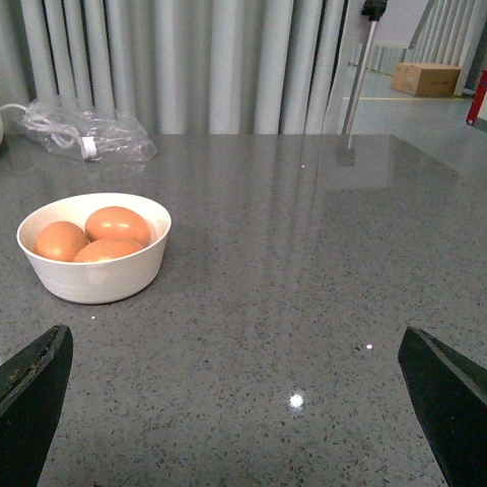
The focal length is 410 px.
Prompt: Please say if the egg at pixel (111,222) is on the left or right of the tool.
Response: Hmm, left.

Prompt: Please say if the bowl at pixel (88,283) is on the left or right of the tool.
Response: Hmm, left.

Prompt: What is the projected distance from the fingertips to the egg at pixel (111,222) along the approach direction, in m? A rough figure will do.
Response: It's 0.23 m.

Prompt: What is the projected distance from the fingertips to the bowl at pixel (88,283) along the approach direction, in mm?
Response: Still 161 mm.

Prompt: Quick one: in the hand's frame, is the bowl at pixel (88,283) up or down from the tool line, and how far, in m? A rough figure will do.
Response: It's 0.10 m down.

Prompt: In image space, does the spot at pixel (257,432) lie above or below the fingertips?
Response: In the shot, the spot at pixel (257,432) is below the fingertips.

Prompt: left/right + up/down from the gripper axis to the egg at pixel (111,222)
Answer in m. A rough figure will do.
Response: It's 0.08 m left and 0.08 m down.

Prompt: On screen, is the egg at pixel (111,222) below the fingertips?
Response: No.

